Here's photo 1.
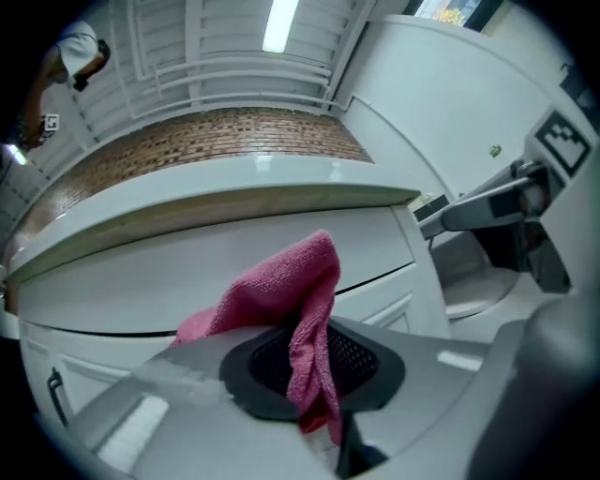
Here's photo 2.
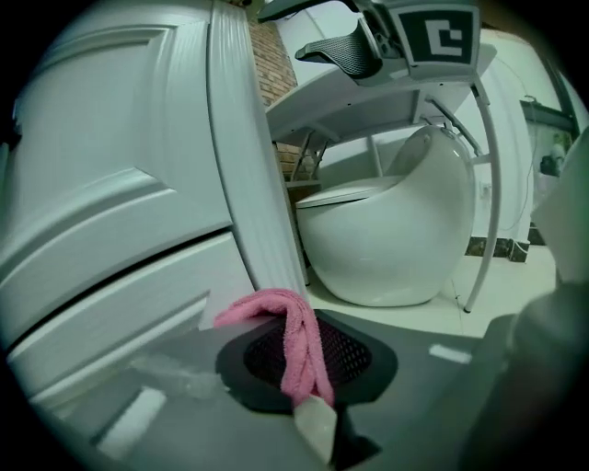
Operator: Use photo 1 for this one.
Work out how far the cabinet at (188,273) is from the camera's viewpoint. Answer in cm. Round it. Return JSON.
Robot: {"answer_cm": 10}
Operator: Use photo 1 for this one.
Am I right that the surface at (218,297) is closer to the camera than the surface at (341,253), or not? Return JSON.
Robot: {"answer": true}
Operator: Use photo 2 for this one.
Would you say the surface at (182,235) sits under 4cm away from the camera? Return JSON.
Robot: {"answer": false}
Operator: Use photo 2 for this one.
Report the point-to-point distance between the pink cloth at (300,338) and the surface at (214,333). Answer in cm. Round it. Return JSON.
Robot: {"answer_cm": 5}
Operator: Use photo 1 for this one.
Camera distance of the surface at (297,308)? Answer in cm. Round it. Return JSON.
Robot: {"answer_cm": 10}
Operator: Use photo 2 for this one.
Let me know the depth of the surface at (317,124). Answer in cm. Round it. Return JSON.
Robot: {"answer_cm": 45}
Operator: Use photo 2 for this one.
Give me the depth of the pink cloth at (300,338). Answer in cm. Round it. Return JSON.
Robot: {"answer_cm": 8}
